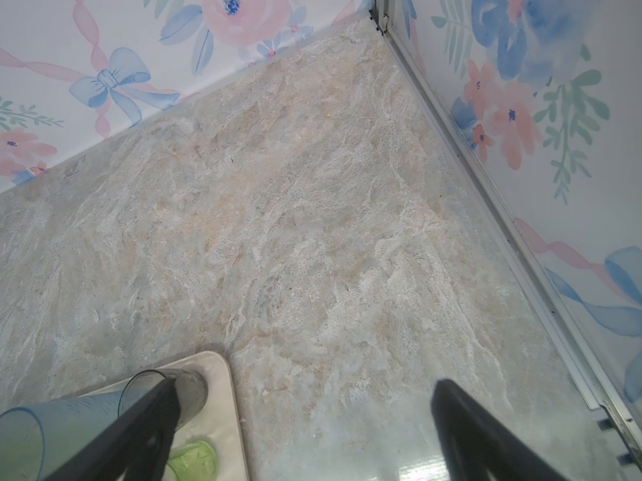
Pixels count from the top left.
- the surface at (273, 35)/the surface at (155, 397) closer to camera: surface at (155, 397)
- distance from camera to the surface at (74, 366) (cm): 41.0
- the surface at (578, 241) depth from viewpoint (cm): 30.6
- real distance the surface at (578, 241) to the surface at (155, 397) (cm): 40.3
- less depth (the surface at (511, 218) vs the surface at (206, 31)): surface at (511, 218)
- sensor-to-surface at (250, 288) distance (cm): 39.5
